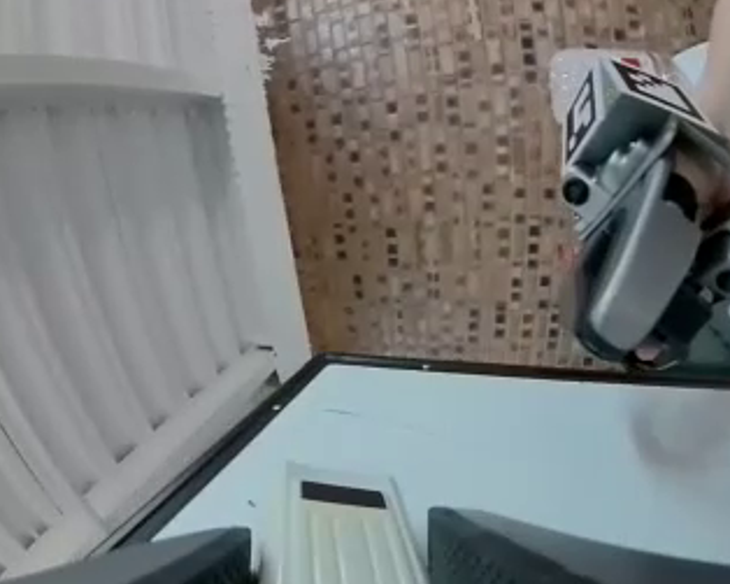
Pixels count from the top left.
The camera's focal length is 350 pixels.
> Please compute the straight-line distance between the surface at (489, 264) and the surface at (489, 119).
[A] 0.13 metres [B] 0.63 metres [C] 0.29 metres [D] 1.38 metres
B
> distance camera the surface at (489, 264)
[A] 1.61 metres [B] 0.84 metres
A
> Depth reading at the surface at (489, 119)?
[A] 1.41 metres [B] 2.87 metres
A
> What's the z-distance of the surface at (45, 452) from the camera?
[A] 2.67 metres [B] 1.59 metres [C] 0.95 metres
C
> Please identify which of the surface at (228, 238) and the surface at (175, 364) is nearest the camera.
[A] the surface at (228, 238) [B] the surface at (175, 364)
B
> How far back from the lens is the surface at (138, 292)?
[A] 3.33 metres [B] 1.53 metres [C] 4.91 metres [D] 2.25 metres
B
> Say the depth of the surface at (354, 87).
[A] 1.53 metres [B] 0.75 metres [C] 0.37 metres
A
